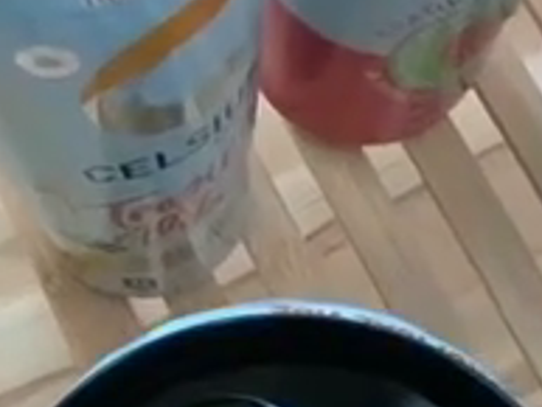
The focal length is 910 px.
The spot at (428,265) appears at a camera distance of 10.0 inches.
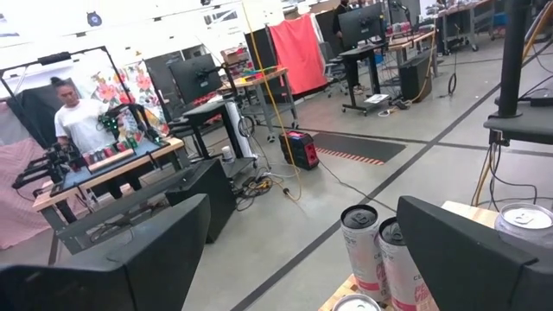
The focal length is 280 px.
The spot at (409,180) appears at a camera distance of 97.4 inches.
